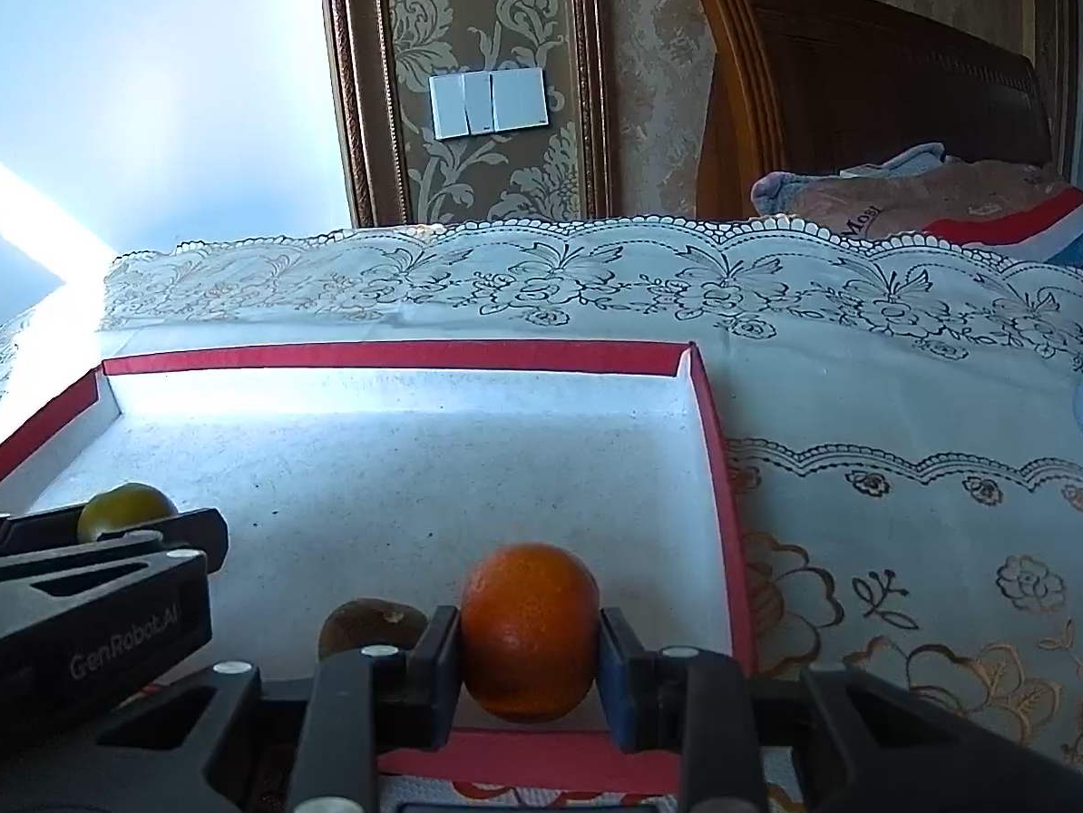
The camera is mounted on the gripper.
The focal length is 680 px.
> Find the green fruit at <126, 506> in the image. Is the orange at <529, 601> to the right or left of it?
right
> Would the robot find the orange at <529, 601> too wide for its fingers, which open to 0.01 m? True or false?
true
